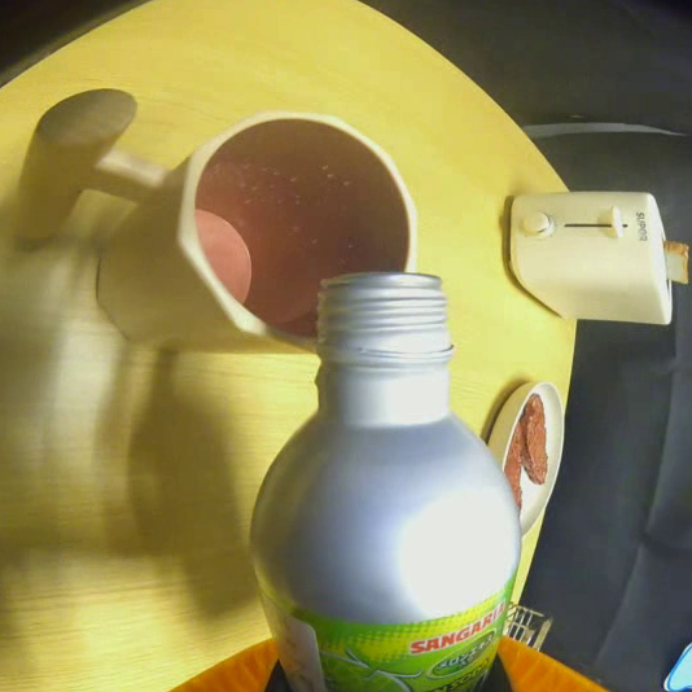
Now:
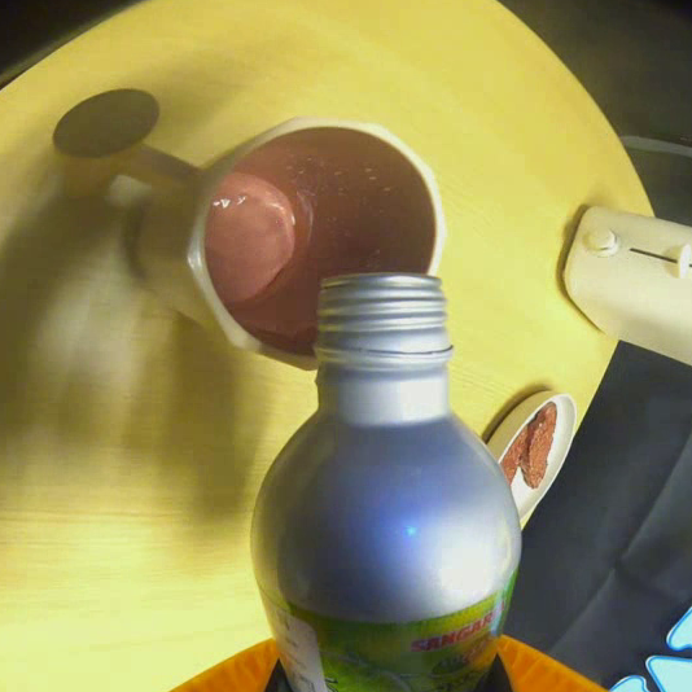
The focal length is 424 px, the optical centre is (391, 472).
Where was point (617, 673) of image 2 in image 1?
[681, 640]
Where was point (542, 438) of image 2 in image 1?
[536, 431]
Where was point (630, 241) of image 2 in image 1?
[562, 218]
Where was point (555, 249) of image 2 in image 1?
[496, 243]
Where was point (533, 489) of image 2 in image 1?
[540, 485]
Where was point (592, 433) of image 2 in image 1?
[579, 416]
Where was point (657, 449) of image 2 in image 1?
[645, 415]
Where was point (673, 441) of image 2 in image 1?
[658, 404]
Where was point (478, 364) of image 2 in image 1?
[460, 369]
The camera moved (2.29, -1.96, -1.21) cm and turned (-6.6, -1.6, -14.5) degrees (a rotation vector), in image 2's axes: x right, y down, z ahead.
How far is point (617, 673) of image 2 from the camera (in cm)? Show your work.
Same point in image 1: (681, 640)
Lens distortion: too large to triangulate
Depth by eye ~ 57.3 cm
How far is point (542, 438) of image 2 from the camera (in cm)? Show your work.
Same point in image 1: (536, 431)
Lens distortion: too large to triangulate
Depth by eye ~ 48.4 cm
